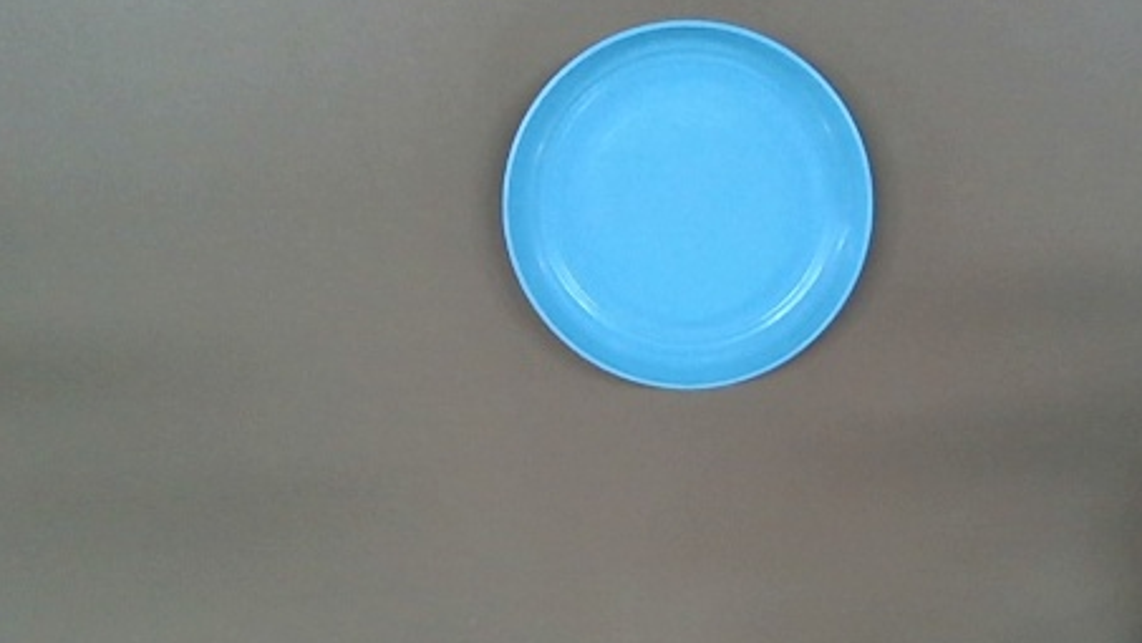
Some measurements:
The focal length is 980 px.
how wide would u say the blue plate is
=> approx. 19.8 cm
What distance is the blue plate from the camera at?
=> approx. 53.6 cm
